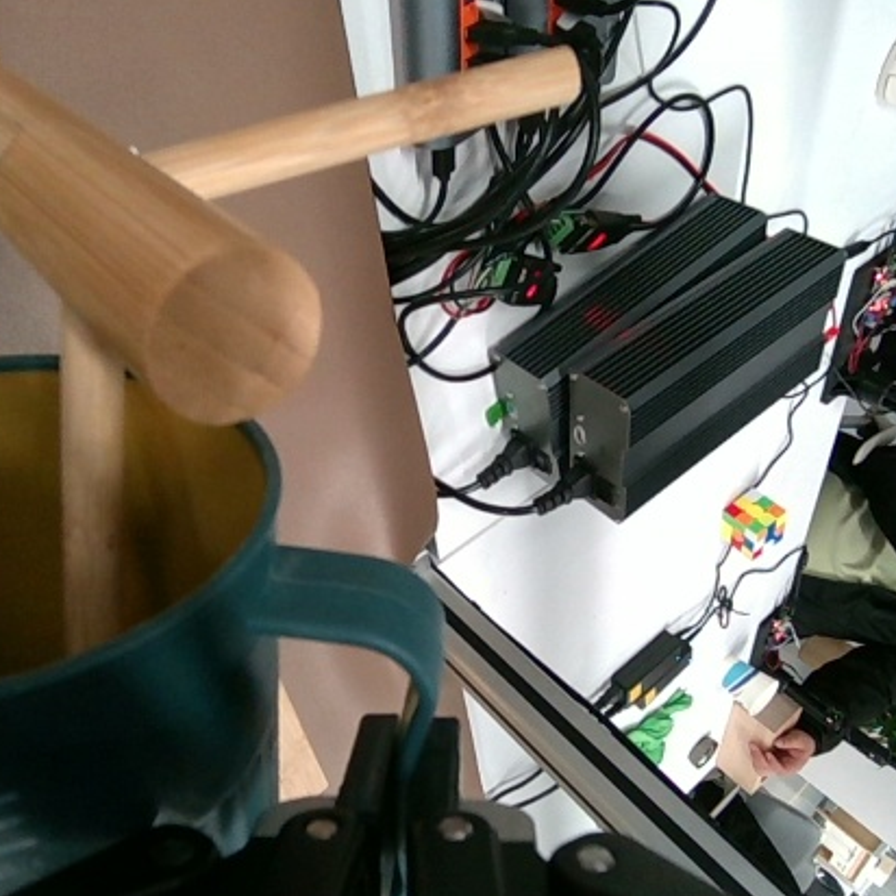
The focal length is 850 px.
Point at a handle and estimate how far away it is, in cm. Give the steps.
Location: (327, 596)
Endpoints: (282, 545), (436, 702)
Apparent span = √((436 − 282)² + (702 − 545)²) = 220 px
True span ≈ 3.4 cm
Depth = focal length × true span / apparent span = 850 × 3.4 / 220 = 13.1 cm
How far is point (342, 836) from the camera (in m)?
0.12
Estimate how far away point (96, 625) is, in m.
0.14
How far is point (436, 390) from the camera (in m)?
0.59
